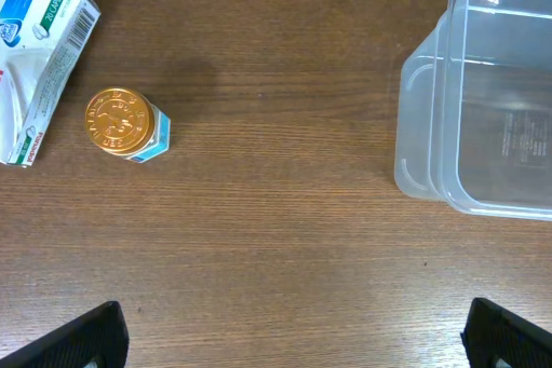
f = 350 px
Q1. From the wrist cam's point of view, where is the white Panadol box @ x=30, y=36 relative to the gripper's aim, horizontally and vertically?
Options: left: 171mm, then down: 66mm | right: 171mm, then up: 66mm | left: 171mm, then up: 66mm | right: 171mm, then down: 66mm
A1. left: 171mm, then up: 66mm

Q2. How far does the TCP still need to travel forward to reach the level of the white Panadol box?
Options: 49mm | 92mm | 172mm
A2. 172mm

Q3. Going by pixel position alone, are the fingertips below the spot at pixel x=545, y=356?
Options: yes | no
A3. no

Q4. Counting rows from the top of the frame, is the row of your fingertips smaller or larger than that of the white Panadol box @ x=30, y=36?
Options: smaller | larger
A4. larger

